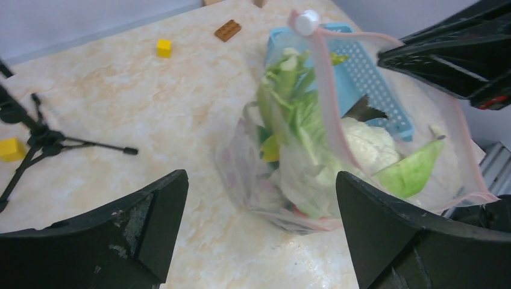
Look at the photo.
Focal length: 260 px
required lateral move for the green pod seen at 412,171 ... right
gripper approach offset of the green pod seen at 412,171 (cm) ... 3.6
